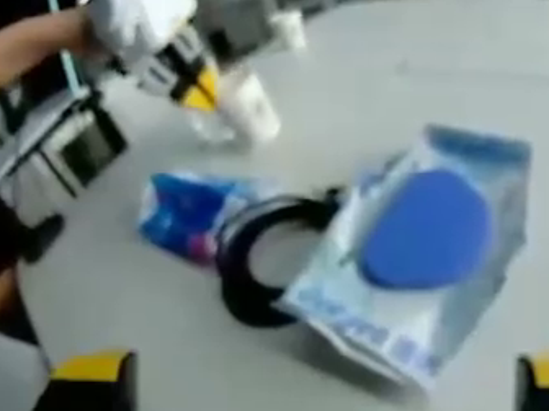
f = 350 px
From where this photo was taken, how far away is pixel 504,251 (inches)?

7.1 inches.

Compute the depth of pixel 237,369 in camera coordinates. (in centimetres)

21.3 centimetres.

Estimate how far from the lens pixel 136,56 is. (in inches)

9.8 inches.

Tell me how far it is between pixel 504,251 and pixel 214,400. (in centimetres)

20.9 centimetres.

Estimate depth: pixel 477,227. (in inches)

7.8 inches.

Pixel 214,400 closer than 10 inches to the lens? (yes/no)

Yes.

